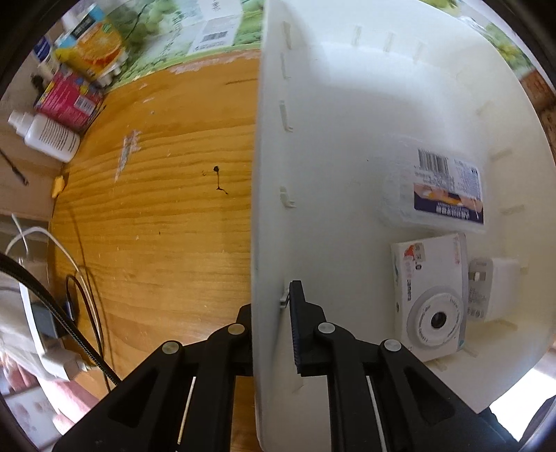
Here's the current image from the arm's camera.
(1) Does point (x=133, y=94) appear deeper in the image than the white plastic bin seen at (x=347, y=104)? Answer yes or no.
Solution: yes
